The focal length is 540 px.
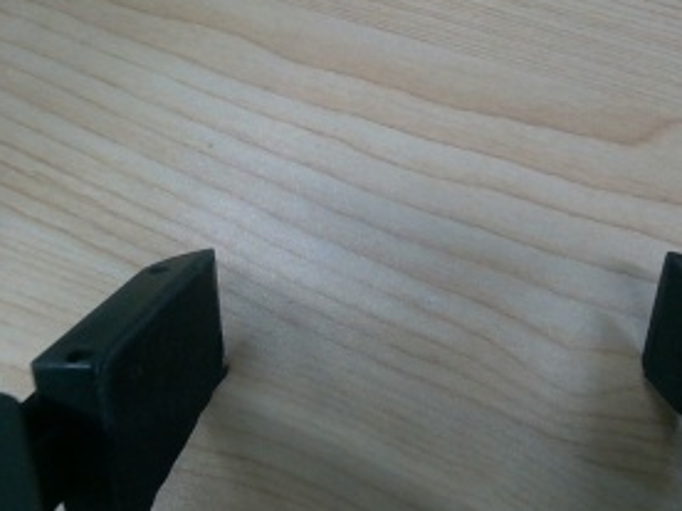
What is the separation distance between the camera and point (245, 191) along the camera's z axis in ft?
0.40

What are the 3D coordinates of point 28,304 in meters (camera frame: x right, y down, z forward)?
(-0.062, 0.010, 0.112)

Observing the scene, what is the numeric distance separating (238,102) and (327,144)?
26 millimetres

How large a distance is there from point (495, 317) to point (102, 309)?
0.226 ft

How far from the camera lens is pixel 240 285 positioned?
0.362 ft

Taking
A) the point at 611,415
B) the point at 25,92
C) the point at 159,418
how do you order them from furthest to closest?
1. the point at 25,92
2. the point at 611,415
3. the point at 159,418

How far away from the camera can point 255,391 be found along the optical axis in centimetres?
10.0

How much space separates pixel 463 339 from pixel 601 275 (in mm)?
32

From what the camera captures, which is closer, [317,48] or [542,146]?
[542,146]

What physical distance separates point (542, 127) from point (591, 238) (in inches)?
1.23

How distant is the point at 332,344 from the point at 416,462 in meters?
0.03

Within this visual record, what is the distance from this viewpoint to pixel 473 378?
98 millimetres

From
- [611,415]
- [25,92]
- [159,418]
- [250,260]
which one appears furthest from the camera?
[25,92]

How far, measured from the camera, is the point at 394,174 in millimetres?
121

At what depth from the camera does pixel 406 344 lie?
0.334 ft

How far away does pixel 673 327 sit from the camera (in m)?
0.08

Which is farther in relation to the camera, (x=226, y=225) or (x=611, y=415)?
(x=226, y=225)

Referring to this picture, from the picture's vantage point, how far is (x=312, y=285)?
0.358ft

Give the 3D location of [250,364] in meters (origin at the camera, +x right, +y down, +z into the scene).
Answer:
(-0.017, 0.020, 0.102)

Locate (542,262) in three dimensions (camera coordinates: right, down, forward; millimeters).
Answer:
(41, 2, 108)

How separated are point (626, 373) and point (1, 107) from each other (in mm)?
155

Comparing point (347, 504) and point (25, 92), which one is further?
point (25, 92)

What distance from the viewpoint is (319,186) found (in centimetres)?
12.1
